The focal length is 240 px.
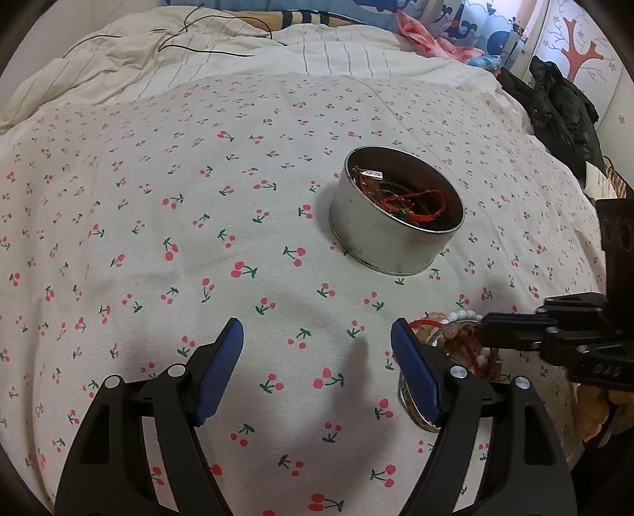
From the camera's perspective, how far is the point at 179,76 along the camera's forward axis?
0.342 meters

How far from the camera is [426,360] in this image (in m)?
0.078

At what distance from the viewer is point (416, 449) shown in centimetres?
10.3

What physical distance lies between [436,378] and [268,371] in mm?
92

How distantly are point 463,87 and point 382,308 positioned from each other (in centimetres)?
76.0

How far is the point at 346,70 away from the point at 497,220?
1.535 ft

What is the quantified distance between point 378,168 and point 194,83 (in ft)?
1.235

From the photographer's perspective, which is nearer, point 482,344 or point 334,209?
point 482,344

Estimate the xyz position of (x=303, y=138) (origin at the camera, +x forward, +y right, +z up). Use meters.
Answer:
(0.248, -0.013, 0.133)

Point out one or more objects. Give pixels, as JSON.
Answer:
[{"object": "red cord bracelet", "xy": [416, 205]}]

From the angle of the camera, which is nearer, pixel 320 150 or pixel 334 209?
pixel 334 209

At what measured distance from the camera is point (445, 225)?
17.2 cm

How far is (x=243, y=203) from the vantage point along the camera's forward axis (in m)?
0.182

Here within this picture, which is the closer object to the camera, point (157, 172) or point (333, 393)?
point (333, 393)

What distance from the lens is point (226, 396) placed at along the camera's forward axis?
114 millimetres

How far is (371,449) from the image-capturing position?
10.3 cm

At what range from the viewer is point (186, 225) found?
165mm

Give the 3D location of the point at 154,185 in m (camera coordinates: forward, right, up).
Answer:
(0.173, -0.140, 0.064)
